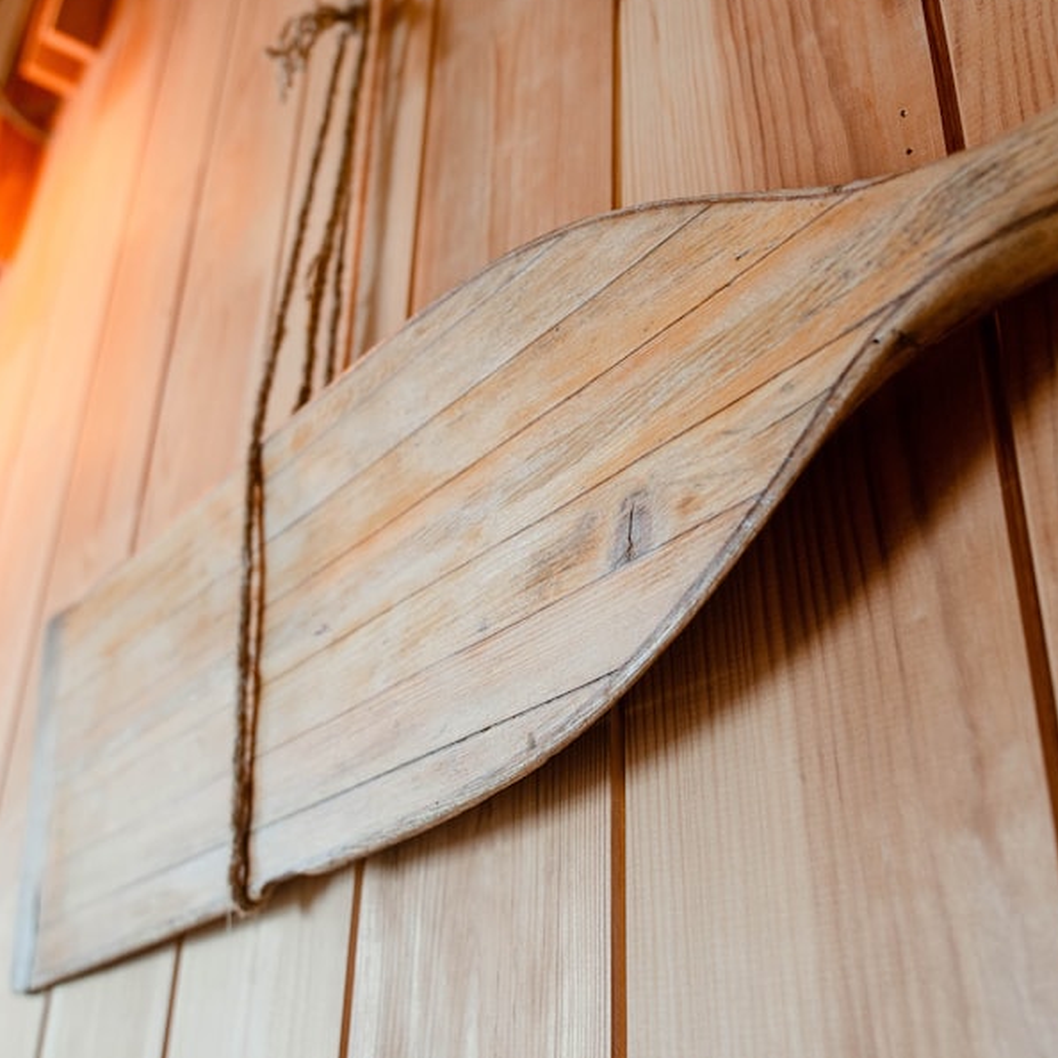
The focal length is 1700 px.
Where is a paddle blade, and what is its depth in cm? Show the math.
Location: (528, 504)
Edges: (250, 886), (816, 193)
Apparent span = √((816 − 250)² + (886 − 193)²) = 895 px
Physical span ≈ 25.0 cm
Depth = focal length × physical span ÷ apparent span = 1700 × 25.0 ÷ 895 = 47.5 cm
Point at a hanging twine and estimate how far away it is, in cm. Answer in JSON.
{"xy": [321, 305], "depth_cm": 63.8}
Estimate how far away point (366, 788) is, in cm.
49.6
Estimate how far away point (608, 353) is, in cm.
46.9
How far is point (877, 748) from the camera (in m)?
0.420
